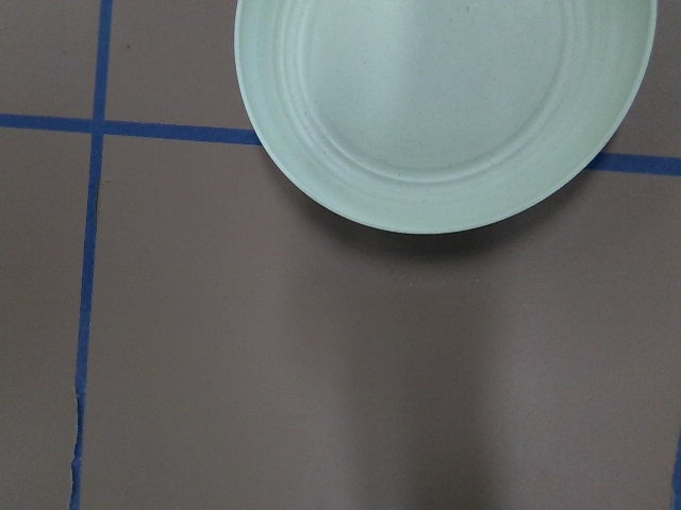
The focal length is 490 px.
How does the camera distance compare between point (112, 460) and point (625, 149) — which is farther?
point (112, 460)

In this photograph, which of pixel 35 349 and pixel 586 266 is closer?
pixel 586 266

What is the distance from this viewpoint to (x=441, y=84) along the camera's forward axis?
297 millimetres

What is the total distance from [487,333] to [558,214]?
3.28 inches

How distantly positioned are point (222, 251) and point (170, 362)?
9.3cm

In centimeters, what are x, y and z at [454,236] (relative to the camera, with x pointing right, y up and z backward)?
(7.1, 1.1, -30.6)

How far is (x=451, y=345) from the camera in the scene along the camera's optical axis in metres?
0.311

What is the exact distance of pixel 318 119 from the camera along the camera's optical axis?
311mm

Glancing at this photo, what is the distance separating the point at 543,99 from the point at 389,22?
103 millimetres

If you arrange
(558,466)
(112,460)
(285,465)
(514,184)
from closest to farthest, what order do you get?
(514,184), (558,466), (285,465), (112,460)

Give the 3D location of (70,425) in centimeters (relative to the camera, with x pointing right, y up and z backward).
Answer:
(-21.1, -13.5, -38.3)

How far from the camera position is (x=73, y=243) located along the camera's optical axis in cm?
37.2

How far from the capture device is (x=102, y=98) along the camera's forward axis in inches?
14.13

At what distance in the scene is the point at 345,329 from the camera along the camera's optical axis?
1.071ft

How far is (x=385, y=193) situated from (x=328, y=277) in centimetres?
6.9

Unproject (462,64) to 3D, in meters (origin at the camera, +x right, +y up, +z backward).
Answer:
(0.073, 0.113, -0.294)

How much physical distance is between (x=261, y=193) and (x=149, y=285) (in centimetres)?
11.0

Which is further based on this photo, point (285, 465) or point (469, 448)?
point (285, 465)

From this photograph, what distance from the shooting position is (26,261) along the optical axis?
384 millimetres

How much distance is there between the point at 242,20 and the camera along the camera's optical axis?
29.7 cm

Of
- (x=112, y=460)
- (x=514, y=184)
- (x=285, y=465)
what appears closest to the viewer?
(x=514, y=184)

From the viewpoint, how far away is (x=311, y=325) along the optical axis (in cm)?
33.2

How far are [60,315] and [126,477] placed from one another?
135 millimetres
